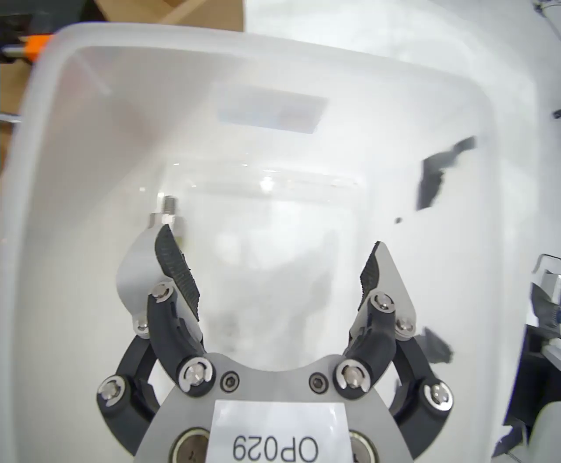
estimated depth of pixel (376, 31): 19.6 cm
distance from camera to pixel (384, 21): 19.8 cm
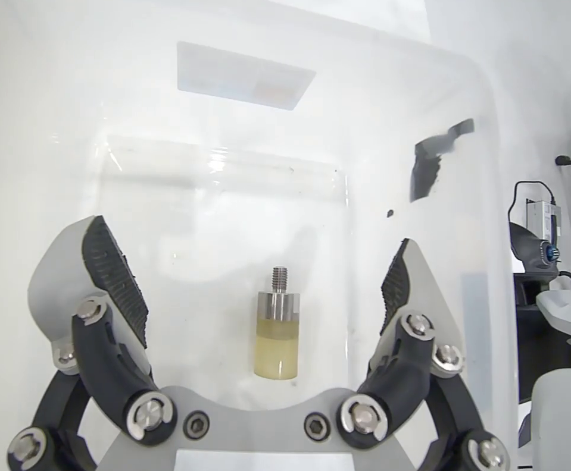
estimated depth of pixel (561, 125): 153.3 cm
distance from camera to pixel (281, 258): 18.6 cm
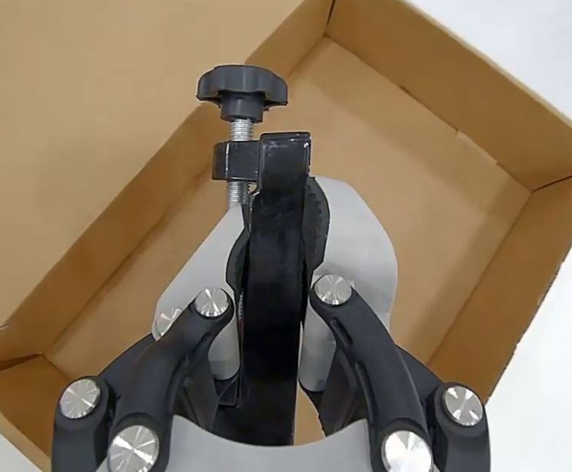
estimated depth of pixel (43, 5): 21.0 cm
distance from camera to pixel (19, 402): 18.8 cm
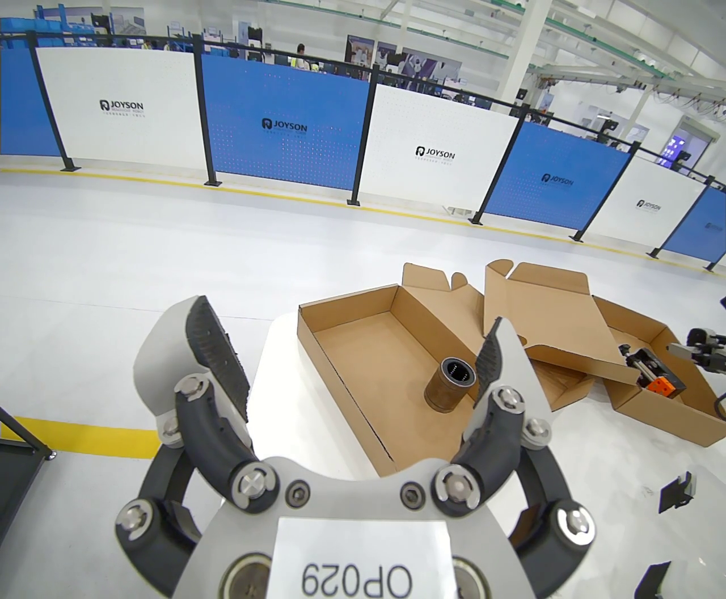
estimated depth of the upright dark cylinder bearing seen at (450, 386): 36.5 cm
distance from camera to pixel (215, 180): 245.6 cm
